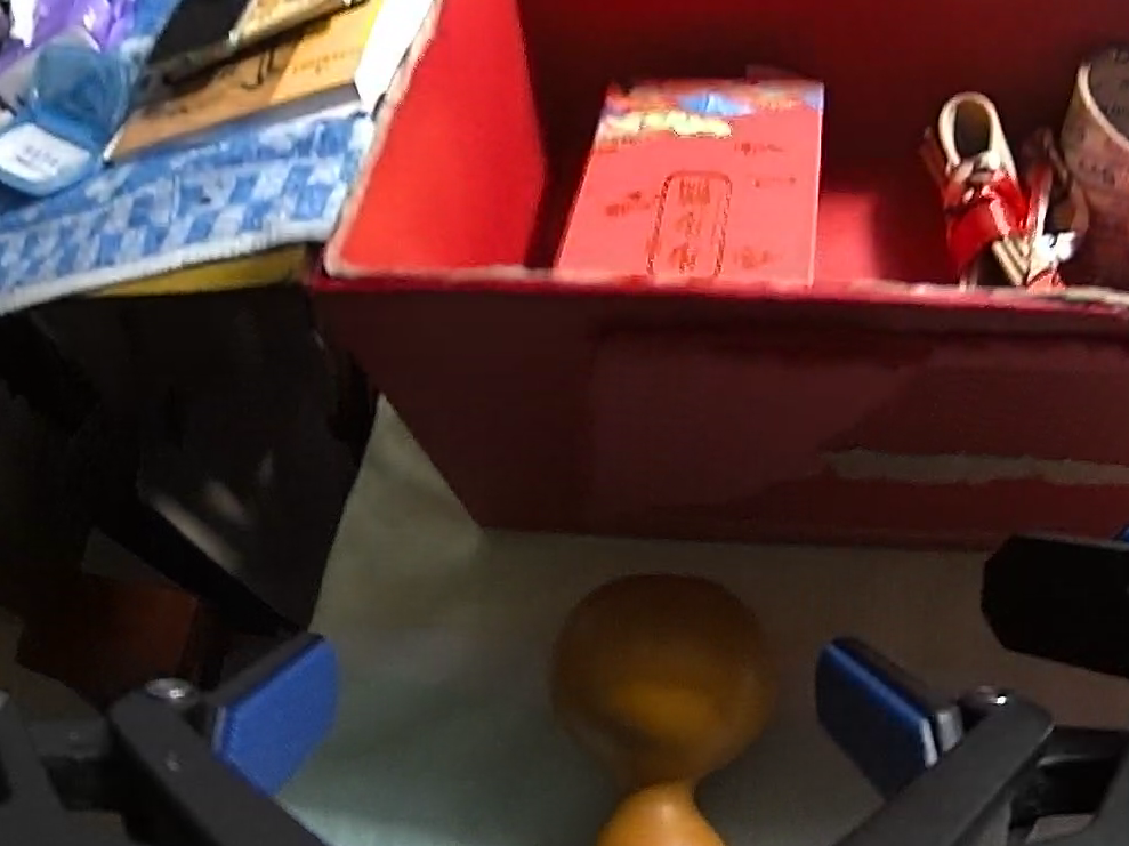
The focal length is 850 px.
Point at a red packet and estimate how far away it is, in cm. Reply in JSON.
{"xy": [702, 175], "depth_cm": 26.9}
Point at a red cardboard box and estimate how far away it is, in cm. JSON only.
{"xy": [879, 401], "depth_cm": 17.1}
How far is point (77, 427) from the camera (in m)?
0.819
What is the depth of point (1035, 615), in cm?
10.6
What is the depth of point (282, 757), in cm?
11.2
